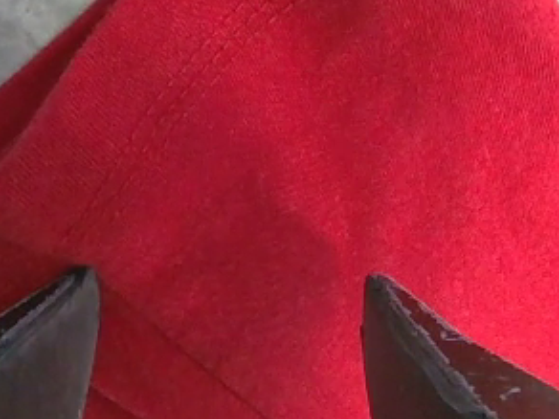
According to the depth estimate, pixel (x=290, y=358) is 185 mm from the camera.
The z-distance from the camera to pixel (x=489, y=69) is 173 mm.
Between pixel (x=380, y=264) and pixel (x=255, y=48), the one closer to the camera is pixel (x=255, y=48).
